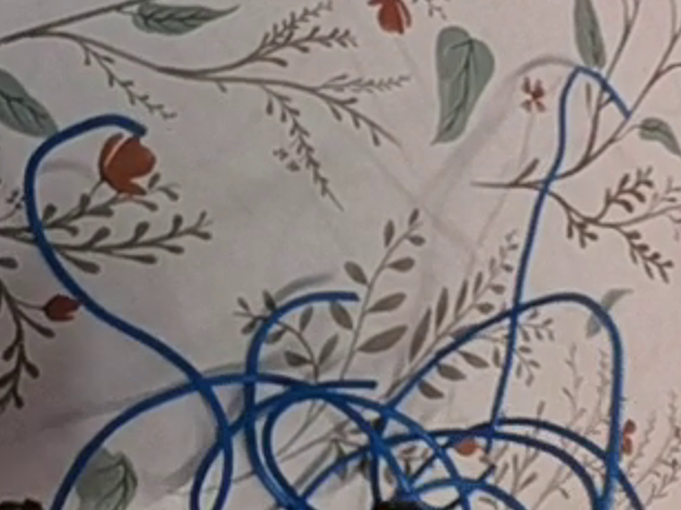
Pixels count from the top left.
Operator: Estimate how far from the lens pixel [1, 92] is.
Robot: approx. 12.8cm
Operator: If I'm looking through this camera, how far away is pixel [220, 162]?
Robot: approx. 15.0cm
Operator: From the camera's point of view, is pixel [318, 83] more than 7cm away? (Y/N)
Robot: Y
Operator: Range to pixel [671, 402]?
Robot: approx. 22.5cm
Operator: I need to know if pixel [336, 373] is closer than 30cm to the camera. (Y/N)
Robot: Y
